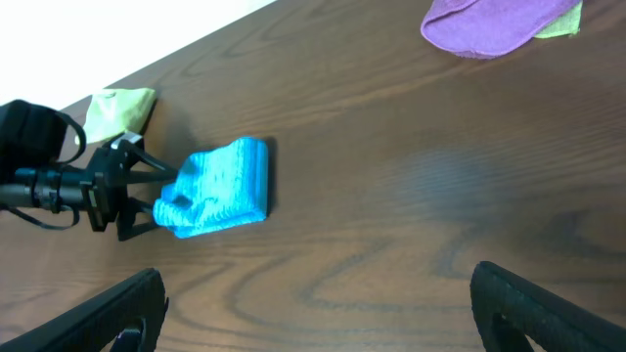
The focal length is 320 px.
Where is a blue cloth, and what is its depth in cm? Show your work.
Pixel: (213, 200)
Endpoints: (156, 201), (266, 175)
Apparent span = sqrt((266 - 156)^2 + (201 - 175)^2) = 113 px
True span ≈ 14.2 cm
Depth = focal length * true span / apparent span = 320 * 14.2 / 113 = 40.2 cm
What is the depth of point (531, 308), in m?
0.068
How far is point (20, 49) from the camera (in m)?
0.750
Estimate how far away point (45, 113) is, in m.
0.397
